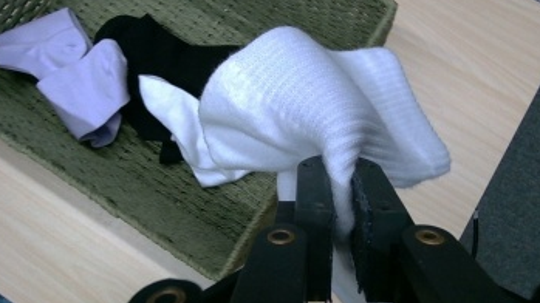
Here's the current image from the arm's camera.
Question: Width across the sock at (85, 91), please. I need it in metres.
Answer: 0.077 metres

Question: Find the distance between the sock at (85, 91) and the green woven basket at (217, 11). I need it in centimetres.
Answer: 17.2 centimetres

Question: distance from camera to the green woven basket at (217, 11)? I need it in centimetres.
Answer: 39.9 centimetres

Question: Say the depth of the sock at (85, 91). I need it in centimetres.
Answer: 35.4 centimetres

